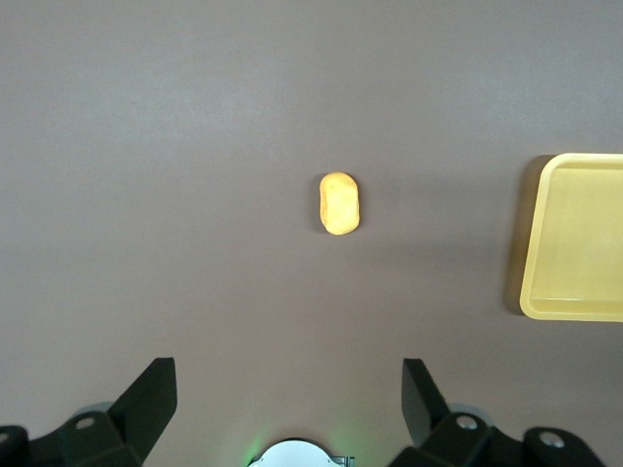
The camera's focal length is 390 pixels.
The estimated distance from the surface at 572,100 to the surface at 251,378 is 658 mm.
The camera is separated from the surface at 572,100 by 540 mm.
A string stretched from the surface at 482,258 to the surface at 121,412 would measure 580 mm.
